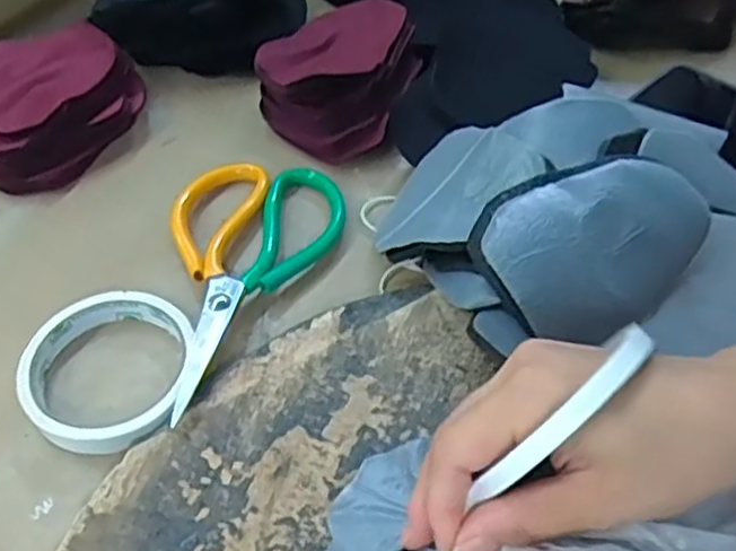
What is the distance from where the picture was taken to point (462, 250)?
15.75 inches

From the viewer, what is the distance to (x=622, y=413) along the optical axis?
0.257 metres

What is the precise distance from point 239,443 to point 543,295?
159 millimetres

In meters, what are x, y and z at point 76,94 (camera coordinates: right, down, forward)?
(-0.182, -0.113, 0.482)

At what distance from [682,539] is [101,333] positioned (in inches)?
11.82

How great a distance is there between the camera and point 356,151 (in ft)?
1.608

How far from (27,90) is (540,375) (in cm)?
38.1

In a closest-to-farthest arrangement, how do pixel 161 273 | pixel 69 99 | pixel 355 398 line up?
pixel 355 398, pixel 161 273, pixel 69 99

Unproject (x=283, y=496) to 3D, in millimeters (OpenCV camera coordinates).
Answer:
(-38, 99, 343)

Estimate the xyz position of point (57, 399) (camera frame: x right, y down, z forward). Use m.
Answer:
(-0.157, 0.062, 0.386)

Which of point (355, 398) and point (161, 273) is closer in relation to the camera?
point (355, 398)

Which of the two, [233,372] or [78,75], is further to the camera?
[78,75]

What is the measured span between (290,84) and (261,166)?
0.182 ft

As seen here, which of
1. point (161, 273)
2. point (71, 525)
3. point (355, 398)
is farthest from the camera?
point (161, 273)

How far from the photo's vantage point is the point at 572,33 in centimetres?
53.5

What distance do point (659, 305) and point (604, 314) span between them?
0.030m

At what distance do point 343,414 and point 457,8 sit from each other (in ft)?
0.974

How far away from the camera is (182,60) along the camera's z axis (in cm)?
54.6

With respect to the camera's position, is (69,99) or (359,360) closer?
(359,360)

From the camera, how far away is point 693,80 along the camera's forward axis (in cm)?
51.8

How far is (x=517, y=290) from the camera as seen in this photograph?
1.194 feet

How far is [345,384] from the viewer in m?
0.379

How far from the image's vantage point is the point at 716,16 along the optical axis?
55.2 centimetres
